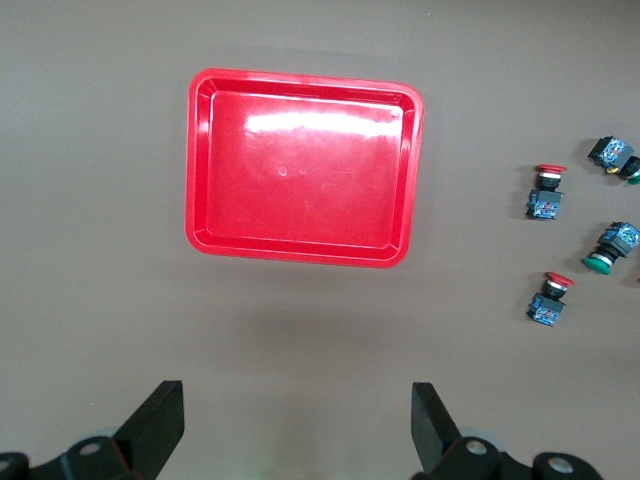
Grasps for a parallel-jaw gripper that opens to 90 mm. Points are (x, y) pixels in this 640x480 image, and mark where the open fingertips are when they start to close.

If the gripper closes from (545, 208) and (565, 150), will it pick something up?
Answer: No

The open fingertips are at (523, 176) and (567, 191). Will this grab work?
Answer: Yes

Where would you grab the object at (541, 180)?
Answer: [[528, 219], [555, 163]]

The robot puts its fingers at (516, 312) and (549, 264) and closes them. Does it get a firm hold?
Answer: No

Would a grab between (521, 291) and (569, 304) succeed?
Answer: Yes

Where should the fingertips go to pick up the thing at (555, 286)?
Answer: [[528, 320], [563, 273]]

